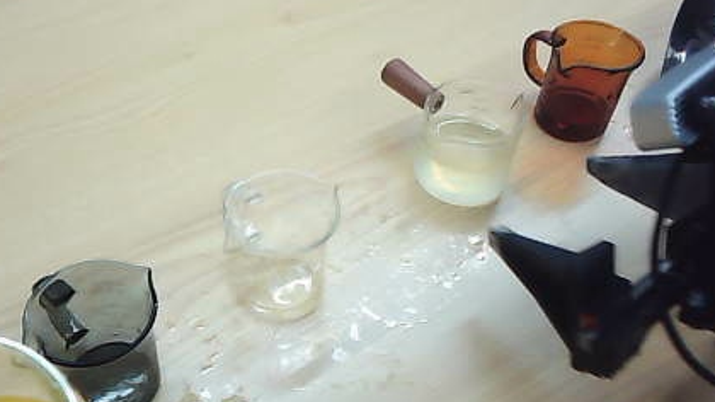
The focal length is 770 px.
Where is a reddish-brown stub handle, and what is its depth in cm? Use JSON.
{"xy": [400, 77], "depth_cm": 50.6}
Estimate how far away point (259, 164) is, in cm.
50.9
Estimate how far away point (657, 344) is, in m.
0.417
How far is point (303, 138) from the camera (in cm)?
52.7
